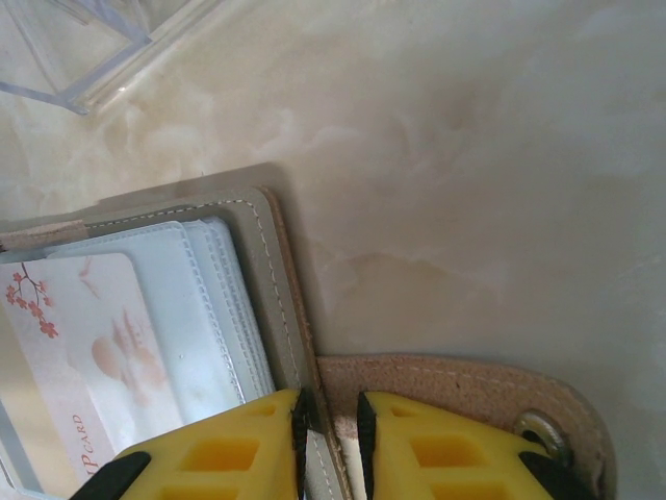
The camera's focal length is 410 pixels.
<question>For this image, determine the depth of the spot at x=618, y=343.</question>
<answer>I'd say 6.8 cm.</answer>
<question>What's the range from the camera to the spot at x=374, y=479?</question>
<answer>Roughly 7.9 cm.</answer>
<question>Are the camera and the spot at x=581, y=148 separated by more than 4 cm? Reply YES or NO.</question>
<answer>YES.</answer>
